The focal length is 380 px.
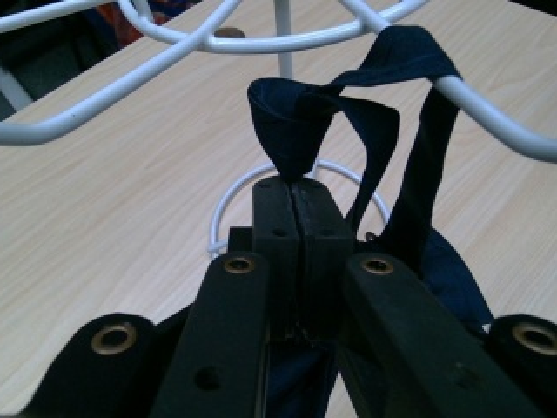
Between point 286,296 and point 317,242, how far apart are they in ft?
0.047

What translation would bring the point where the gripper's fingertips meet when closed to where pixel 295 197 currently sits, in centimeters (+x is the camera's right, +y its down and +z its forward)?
(0.0, -0.5, 0.0)

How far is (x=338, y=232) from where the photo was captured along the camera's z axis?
8.8 centimetres

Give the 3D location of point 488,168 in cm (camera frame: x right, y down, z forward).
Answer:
(17.0, -3.3, 31.3)

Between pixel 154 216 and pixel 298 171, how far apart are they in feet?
0.682

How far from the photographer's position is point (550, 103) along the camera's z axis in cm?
35.0

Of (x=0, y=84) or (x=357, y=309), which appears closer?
(x=357, y=309)

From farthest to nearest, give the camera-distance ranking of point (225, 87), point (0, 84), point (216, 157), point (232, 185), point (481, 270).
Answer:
point (0, 84) > point (225, 87) > point (216, 157) > point (232, 185) > point (481, 270)

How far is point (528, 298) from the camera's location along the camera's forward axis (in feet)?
0.838

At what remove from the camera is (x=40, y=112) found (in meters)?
0.375

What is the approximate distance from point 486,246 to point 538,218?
4.9 centimetres

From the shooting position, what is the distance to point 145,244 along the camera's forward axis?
0.950 ft

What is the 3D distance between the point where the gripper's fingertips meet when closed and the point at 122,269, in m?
0.212

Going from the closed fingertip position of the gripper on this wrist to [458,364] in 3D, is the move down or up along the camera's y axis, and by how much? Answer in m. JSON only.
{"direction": "down", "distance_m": 0.020}

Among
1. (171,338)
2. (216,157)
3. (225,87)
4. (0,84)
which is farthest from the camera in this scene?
(0,84)

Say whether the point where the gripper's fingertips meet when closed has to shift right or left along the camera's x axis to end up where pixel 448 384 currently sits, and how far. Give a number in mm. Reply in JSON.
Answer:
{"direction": "right", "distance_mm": 17}

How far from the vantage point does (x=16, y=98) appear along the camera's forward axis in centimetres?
124.4

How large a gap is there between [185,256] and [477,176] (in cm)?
23.9

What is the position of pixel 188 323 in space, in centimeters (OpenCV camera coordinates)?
(-1.4, 1.8, 6.0)

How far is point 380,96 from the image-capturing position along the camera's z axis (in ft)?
1.186

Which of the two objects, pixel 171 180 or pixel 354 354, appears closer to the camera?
pixel 354 354

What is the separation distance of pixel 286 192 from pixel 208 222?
0.630 feet

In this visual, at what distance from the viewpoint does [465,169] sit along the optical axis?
0.313 meters

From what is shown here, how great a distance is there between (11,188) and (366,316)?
0.364m

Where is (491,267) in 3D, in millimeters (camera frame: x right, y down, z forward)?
(148, 41, 268)

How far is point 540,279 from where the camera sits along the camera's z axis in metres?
0.262
